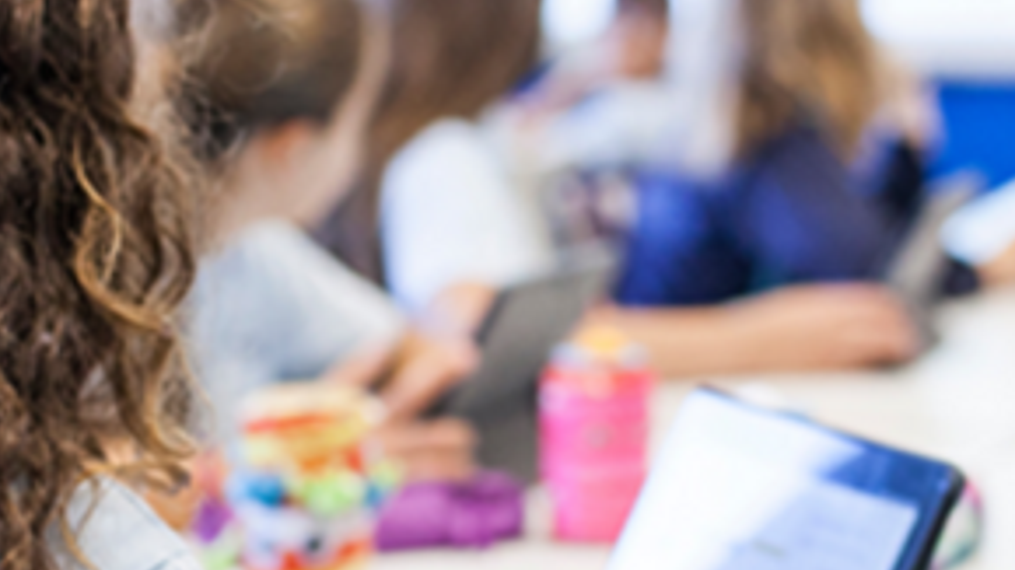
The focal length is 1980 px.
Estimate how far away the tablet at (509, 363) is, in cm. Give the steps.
Opposite edges: (599, 268), (523, 482)
Real size ≈ 21.3 cm
Apparent size = √((599 - 523)² + (482 - 268)²) = 227 px
Depth = focal length × real size / apparent size = 1980 × 21.3 / 227 = 185.8 cm
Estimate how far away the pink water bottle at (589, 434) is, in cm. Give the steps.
Opposite edges: (595, 326), (595, 542)
Real size ≈ 17.5 cm
Apparent size = 542 - 326 = 216 px
Depth = focal length × real size / apparent size = 1980 × 17.5 / 216 = 160.4 cm
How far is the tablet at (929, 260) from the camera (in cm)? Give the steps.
Opposite edges: (975, 172), (922, 347)
Real size ≈ 24.0 cm
Apparent size = √((975 - 922)² + (347 - 172)²) = 183 px
Depth = focal length × real size / apparent size = 1980 × 24.0 / 183 = 259.7 cm
